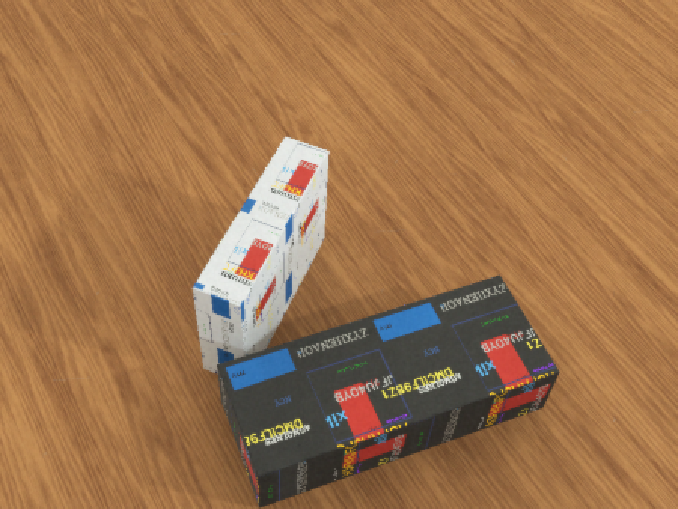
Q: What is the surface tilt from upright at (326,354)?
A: 90°
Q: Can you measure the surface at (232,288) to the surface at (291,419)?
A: 9 centimetres
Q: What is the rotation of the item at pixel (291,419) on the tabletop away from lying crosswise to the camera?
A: 22°
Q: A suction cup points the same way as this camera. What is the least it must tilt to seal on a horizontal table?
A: 36°
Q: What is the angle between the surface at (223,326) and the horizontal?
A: 90°
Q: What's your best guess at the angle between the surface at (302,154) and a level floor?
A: 0°
